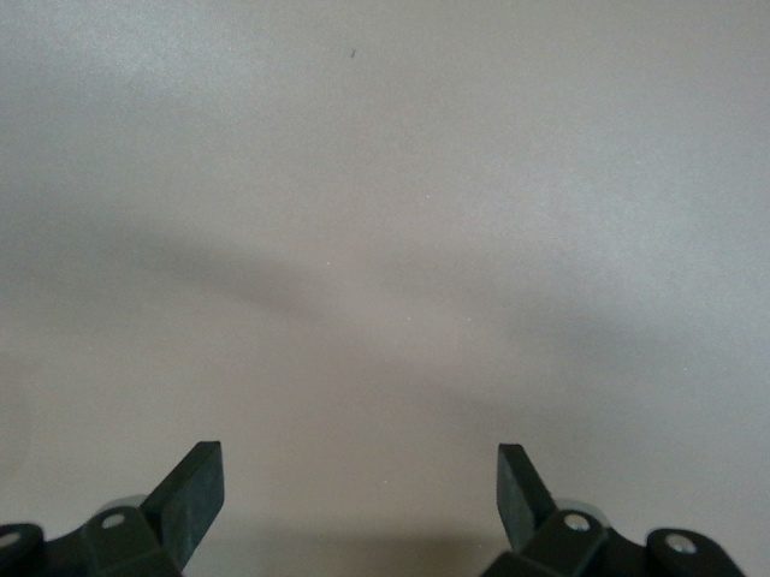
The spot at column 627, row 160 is 0.0cm above the tabletop.
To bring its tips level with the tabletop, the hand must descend 14.9cm.
